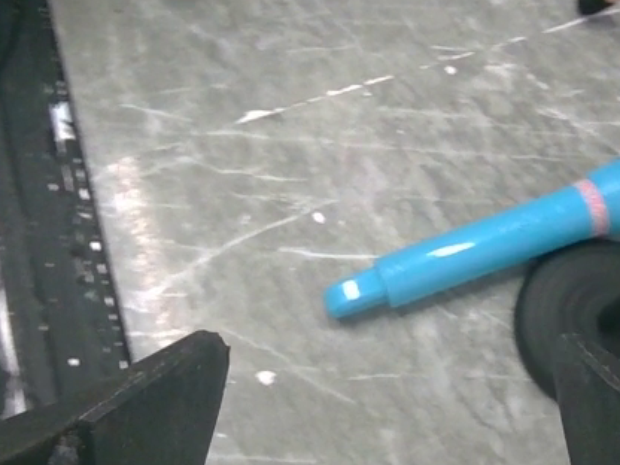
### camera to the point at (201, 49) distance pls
48.1 cm

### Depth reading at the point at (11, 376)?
40.8 cm

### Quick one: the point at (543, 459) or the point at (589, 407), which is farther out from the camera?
The point at (543, 459)

